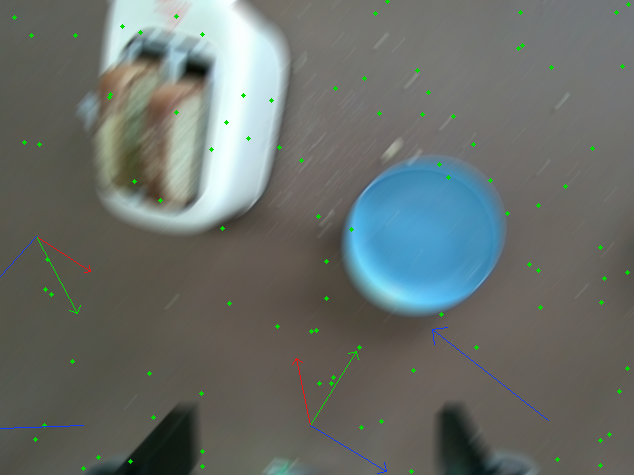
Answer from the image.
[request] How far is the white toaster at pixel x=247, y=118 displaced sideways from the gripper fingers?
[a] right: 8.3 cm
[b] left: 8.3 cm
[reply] b
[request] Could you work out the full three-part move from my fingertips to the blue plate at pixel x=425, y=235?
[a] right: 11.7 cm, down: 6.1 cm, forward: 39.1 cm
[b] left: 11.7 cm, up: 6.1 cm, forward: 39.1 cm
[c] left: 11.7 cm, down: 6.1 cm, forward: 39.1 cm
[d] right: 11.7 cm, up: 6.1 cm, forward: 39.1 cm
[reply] d
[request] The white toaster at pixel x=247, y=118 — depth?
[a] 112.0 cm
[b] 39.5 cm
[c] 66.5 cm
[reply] b
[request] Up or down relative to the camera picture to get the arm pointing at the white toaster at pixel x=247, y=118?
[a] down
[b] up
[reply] b
